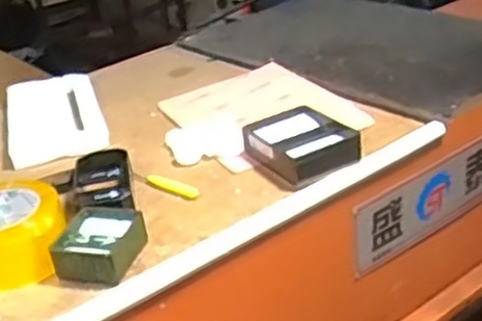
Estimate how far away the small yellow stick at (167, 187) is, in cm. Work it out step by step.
Edge pixels: (134, 174), (199, 196)
Real span ≈ 7.5 cm
Apparent span = √((199 - 134)² + (196 - 174)²) = 69 px
Focal length ≈ 680 px
Distance = focal length × real span / apparent span = 680 × 7.5 / 69 = 73.9 cm
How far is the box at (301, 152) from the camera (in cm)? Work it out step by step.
Edge pixels: (259, 164), (358, 130)
Real span ≈ 11.6 cm
Apparent span = √((358 - 259)² + (164 - 130)²) = 105 px
Distance = focal length × real span / apparent span = 680 × 11.6 / 105 = 75.1 cm
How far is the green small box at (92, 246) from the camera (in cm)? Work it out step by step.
Edge pixels: (51, 246), (145, 246)
Real span ≈ 8.9 cm
Apparent span = 145 - 51 = 94 px
Distance = focal length × real span / apparent span = 680 × 8.9 / 94 = 64.4 cm
